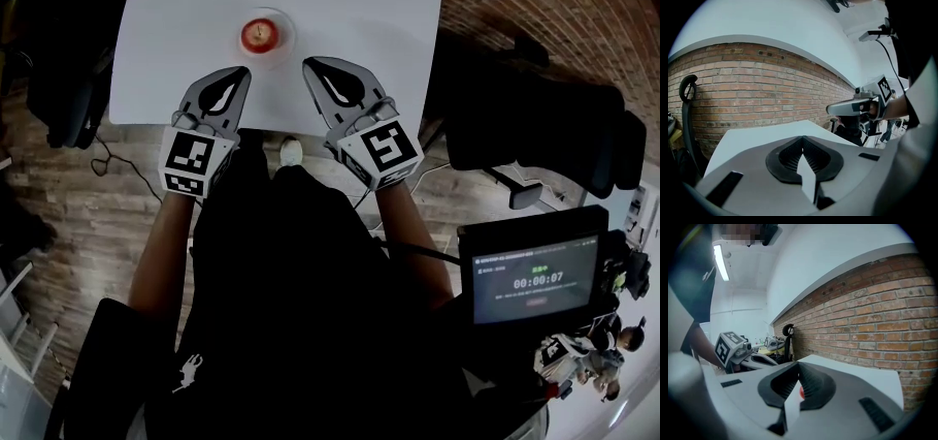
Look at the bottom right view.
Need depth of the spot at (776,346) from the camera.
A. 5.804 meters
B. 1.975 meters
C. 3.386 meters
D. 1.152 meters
D. 1.152 meters
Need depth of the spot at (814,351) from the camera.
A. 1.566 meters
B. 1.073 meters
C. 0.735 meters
C. 0.735 meters
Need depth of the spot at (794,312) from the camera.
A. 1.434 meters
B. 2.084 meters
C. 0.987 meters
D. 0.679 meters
C. 0.987 meters
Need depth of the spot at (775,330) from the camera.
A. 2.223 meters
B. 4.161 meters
A. 2.223 meters
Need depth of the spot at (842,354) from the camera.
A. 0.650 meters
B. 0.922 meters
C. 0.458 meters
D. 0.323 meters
C. 0.458 meters
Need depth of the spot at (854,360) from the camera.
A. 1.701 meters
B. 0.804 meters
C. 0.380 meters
C. 0.380 meters
